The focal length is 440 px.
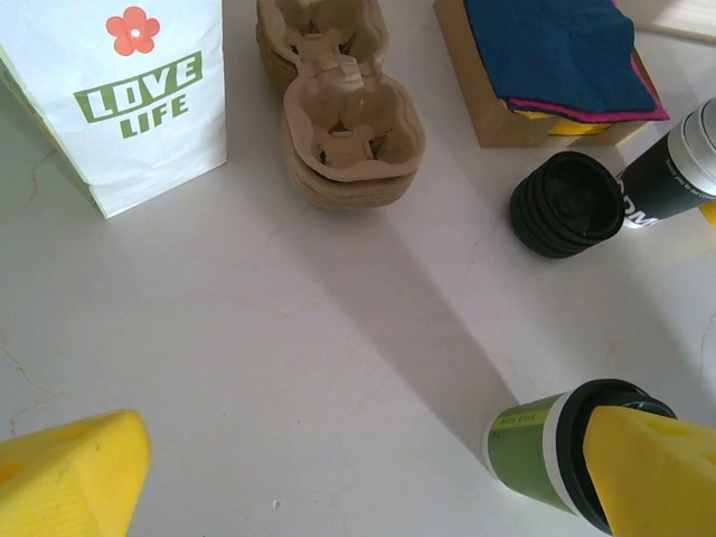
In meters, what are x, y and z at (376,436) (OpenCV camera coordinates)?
(0.014, 0.131, 0.340)

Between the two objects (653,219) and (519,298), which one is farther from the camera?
(653,219)

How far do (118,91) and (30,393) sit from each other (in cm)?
20.7

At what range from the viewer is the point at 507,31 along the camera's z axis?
43.8cm

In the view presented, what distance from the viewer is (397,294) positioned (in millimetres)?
386

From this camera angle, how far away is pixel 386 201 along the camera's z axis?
0.360 meters

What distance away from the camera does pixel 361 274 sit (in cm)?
38.4

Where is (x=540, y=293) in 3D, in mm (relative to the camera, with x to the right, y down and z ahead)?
(177, 25, 425)

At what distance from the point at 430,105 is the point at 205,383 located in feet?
1.164

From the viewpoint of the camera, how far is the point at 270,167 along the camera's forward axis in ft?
1.301

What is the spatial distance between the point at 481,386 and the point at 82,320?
0.318 m

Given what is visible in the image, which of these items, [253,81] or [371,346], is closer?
[371,346]

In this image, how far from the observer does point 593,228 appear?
40.3 cm

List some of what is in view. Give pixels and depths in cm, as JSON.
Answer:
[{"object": "cup", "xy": [535, 448], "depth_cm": 27.9}]

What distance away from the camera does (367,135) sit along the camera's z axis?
38.2cm

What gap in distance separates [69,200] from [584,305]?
0.468m

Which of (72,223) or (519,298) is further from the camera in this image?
(519,298)

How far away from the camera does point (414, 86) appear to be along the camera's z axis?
0.477 meters
